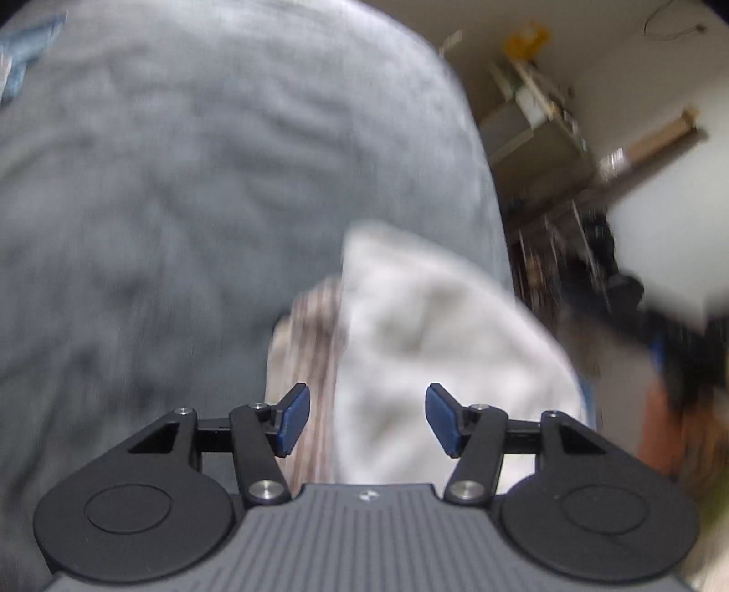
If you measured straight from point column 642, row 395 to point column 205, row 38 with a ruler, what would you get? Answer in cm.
It comes to 172.8 centimeters.
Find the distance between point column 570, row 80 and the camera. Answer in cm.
Approximately 132.0 centimeters.
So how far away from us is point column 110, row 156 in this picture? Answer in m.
Around 0.290 meters.
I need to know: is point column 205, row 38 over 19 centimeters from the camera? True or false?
true
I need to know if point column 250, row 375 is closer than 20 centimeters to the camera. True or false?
false
